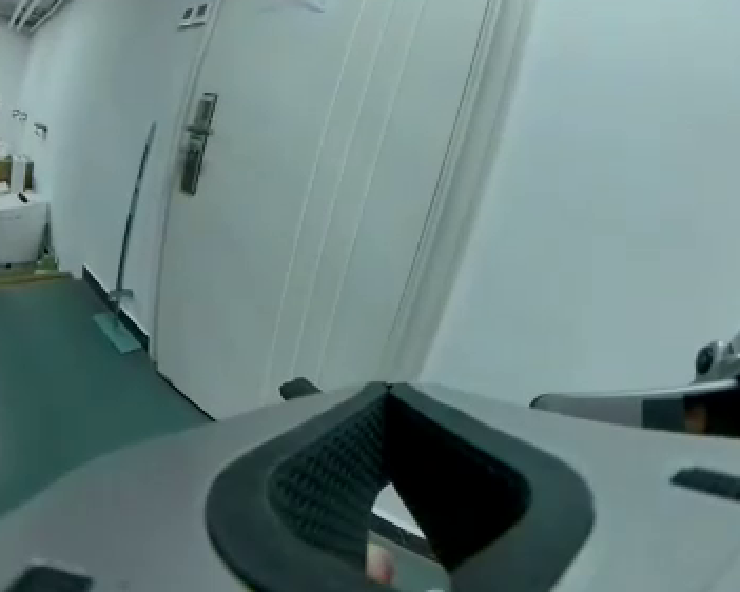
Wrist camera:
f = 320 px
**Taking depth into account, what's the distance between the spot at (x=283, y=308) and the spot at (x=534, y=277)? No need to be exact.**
65 centimeters

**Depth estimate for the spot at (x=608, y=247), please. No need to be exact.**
54 centimeters

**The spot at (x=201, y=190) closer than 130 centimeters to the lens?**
yes

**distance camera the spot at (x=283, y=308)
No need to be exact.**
90 centimeters

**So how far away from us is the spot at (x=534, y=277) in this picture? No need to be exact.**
61 centimeters

